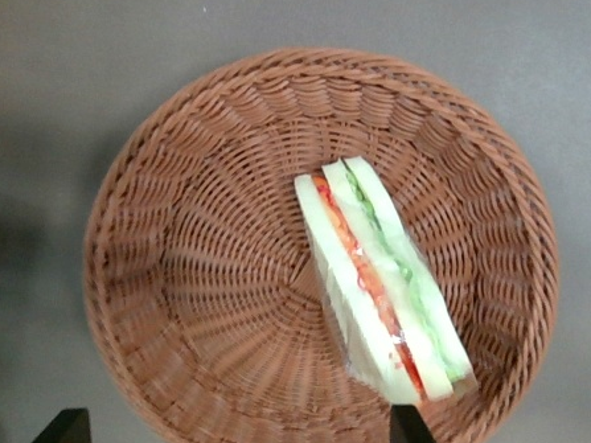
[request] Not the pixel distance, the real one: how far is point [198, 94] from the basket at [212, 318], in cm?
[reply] approx 15.7 cm
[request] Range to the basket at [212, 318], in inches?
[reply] 14.4 in or so.
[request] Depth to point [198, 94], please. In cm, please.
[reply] That's 29.4 cm.
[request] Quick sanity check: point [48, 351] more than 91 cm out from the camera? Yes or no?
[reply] No.
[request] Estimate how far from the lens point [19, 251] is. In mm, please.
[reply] Its depth is about 380 mm.
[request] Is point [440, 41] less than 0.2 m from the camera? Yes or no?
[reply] No.
